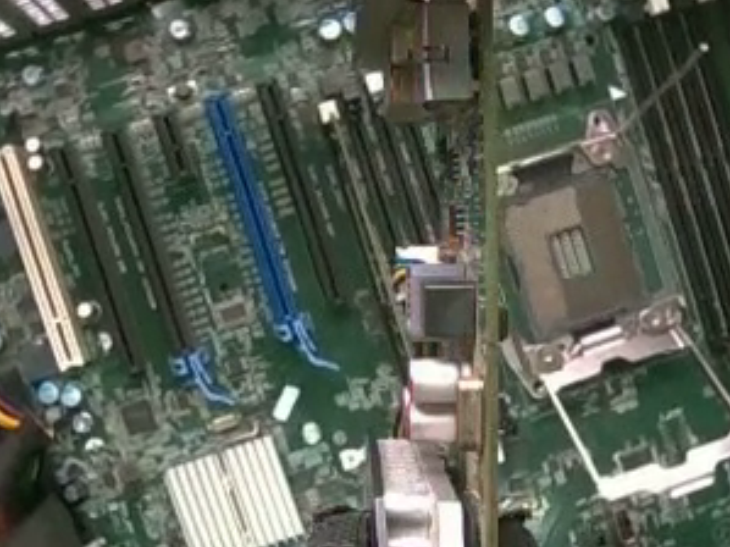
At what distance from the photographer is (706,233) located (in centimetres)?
39.2

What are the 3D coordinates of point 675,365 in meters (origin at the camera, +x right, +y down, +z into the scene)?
(0.128, 0.038, 0.396)

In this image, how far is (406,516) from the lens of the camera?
131mm

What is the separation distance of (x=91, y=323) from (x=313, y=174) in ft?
0.339

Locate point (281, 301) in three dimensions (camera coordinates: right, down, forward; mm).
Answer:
(-32, 11, 370)

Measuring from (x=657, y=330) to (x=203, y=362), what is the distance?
0.181 m

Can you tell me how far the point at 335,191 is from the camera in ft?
1.240

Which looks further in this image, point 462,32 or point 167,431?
point 167,431

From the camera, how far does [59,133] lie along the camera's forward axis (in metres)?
0.368

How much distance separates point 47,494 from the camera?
13.50 inches

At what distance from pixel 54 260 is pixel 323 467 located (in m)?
0.131

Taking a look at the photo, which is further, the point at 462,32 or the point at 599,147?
the point at 599,147

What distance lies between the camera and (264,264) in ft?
1.206

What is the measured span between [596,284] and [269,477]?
0.494 feet

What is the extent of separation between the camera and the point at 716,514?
401 millimetres

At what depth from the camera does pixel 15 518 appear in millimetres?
312

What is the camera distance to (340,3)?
37.7 cm

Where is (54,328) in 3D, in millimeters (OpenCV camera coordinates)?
(-115, 20, 356)

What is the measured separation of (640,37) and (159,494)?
26.3 centimetres

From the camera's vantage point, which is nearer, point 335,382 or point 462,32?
point 462,32
